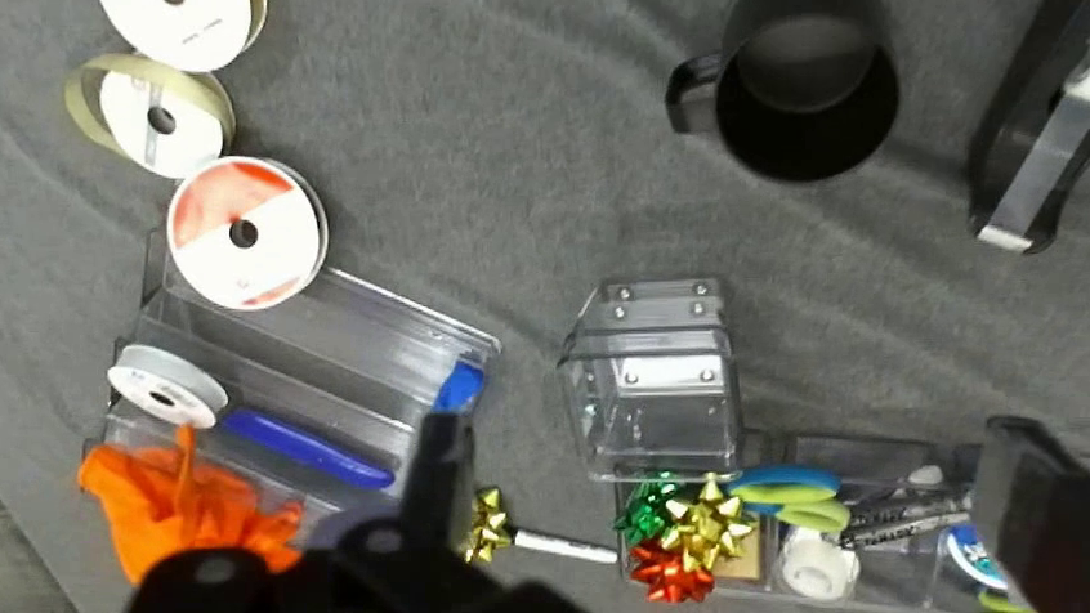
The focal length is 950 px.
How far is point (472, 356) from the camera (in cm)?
70.1
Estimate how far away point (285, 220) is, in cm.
63.5
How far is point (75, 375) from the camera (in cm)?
81.1
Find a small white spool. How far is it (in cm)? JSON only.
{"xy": [166, 383], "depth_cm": 68.2}
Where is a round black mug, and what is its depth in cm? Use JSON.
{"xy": [809, 74], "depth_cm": 49.8}
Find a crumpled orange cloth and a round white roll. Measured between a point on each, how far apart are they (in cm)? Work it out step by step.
Crumpled orange cloth: at (174, 513), depth ≈ 69.5 cm
Round white roll: at (817, 564), depth ≈ 70.5 cm
Difference in the image plane ≈ 47.7 cm
Depth difference = 70.5 - 69.5 = 1.0 cm
Distance = √(difference in the image plane² + depth difference²) = √(47.7² + 1.0²) = 47.7 cm
